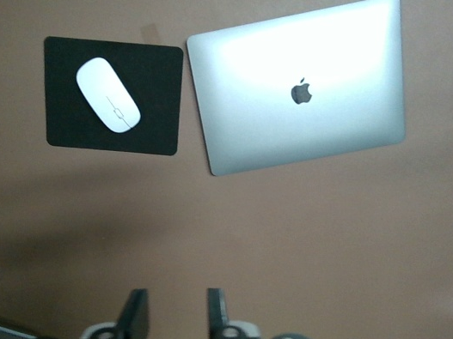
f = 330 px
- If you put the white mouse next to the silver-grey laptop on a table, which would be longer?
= silver-grey laptop
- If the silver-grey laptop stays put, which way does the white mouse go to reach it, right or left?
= right
